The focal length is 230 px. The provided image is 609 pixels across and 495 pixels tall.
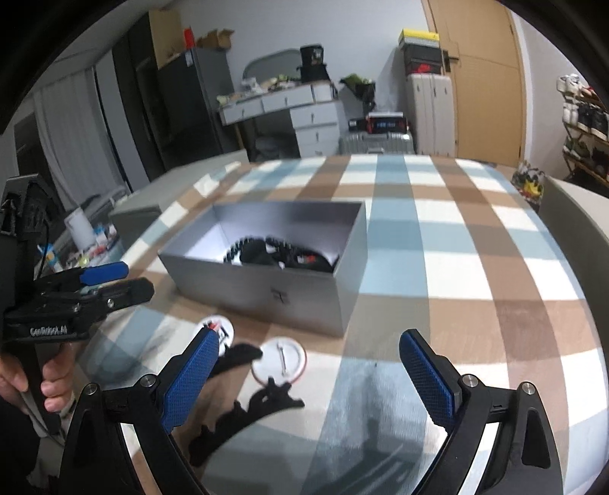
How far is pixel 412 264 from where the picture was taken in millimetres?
214

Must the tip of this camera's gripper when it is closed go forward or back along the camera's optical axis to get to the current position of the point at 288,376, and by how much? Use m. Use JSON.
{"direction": "forward", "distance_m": 0.020}

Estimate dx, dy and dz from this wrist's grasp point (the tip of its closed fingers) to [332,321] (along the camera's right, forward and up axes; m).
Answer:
(0.014, 0.029, -0.003)

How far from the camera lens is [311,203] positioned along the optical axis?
0.21 metres

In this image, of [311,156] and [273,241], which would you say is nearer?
[273,241]

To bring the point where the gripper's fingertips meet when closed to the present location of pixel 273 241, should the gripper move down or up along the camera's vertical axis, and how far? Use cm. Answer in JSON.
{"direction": "up", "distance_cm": 5.8}

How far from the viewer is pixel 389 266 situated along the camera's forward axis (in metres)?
0.22

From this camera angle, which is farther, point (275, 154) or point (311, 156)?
point (275, 154)

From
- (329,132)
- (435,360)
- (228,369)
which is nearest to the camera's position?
(435,360)

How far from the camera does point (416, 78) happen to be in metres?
1.01

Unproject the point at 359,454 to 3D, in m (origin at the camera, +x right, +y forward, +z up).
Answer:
(0.029, 0.101, -0.110)

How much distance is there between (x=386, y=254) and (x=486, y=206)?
0.20 m

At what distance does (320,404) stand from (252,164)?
63.1 cm

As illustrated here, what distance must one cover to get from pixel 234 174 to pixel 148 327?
1.541 ft

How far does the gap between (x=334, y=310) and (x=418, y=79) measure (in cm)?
161.6

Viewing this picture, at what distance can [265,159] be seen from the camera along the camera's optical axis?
1857mm

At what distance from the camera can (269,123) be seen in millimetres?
1895

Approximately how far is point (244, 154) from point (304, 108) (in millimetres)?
1093

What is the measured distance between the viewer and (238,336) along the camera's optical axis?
0.19 meters

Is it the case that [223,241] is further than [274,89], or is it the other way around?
[274,89]

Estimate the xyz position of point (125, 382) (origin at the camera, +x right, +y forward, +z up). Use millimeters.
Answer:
(-181, 154, -115)

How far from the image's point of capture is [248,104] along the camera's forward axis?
1459 mm

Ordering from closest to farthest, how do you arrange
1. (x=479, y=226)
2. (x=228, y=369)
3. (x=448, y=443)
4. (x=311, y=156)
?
(x=448, y=443) → (x=228, y=369) → (x=479, y=226) → (x=311, y=156)

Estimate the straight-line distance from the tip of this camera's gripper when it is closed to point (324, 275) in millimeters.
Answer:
31

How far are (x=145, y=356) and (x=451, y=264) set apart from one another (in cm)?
31.8

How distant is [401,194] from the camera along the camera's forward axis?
331 millimetres

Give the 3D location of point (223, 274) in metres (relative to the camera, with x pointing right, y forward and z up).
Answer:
(-0.065, 0.169, -0.007)
